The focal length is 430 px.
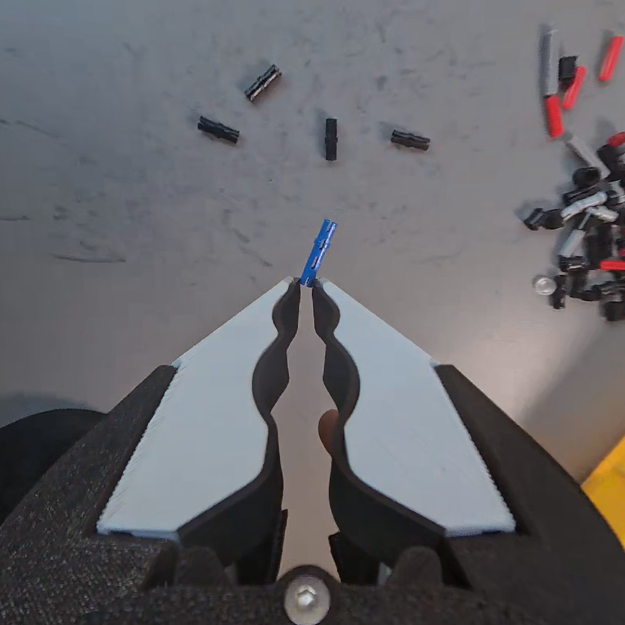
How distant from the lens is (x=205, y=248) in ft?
0.621

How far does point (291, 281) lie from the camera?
0.139 meters

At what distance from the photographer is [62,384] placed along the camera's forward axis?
0.199 m

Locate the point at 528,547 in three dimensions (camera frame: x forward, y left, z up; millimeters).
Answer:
(61, -31, -34)

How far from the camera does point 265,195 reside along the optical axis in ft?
0.610

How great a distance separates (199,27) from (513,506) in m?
0.191

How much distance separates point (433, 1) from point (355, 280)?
0.115m

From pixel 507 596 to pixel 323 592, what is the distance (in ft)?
0.080

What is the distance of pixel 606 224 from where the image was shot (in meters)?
0.196

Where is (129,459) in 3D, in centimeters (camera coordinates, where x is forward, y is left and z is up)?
(7.3, 3.2, -2.5)

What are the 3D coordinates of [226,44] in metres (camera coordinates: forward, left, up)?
(0.172, 0.034, 0.106)

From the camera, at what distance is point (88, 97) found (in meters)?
0.172

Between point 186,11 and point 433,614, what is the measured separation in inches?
7.98

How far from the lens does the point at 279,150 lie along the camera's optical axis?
182mm

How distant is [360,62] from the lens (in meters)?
0.177

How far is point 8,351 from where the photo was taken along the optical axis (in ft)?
0.634

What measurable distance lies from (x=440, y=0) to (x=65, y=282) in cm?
19.5
